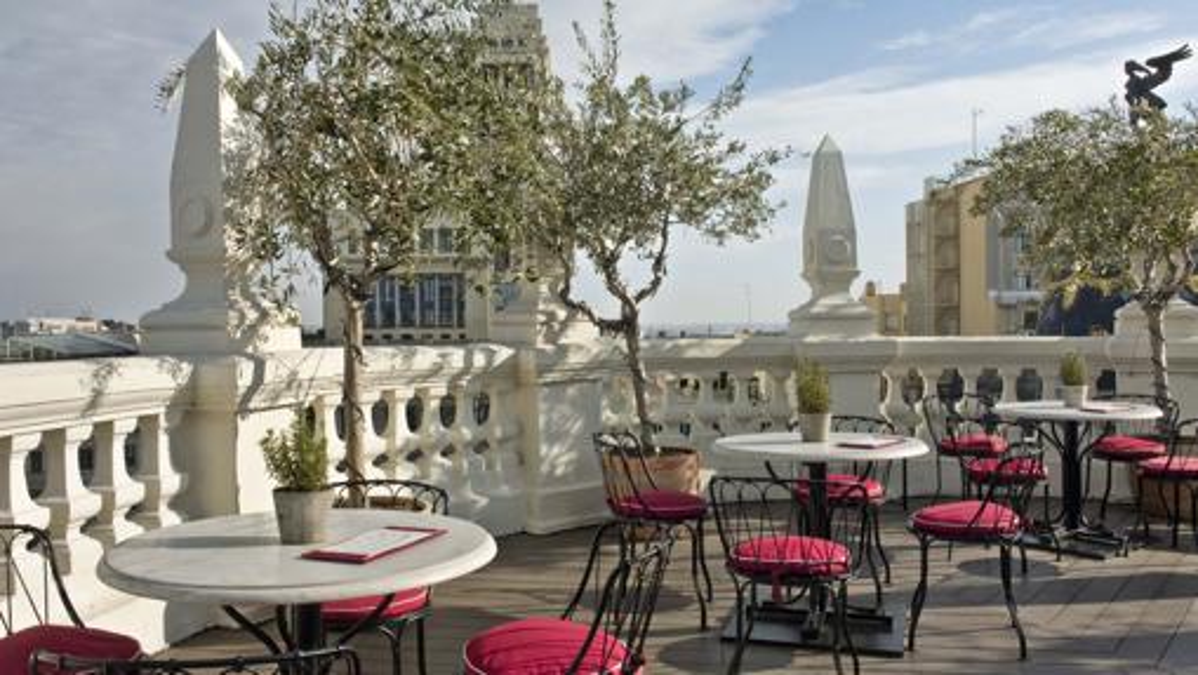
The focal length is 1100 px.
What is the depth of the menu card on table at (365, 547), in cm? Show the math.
Edges: (301, 556), (446, 530)
Real span ~ 39.8 cm
Apparent span = sqrt((446 - 301)**2 + (556 - 530)**2) = 147 px
Depth = focal length * real span / apparent span = 1100 * 39.8 / 147 = 297.8 cm
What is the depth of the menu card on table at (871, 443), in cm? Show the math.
Edges: (838, 442), (902, 442)
Real span ~ 30.7 cm
Apparent span = 902 - 838 = 64 px
Depth = focal length * real span / apparent span = 1100 * 30.7 / 64 = 527.7 cm
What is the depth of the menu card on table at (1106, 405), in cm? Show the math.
Edges: (1081, 405), (1131, 408)
Real span ~ 30.5 cm
Apparent span = sqrt((1131 - 1081)**2 + (408 - 405)**2) = 50 px
Depth = focal length * real span / apparent span = 1100 * 30.5 / 50 = 671.0 cm
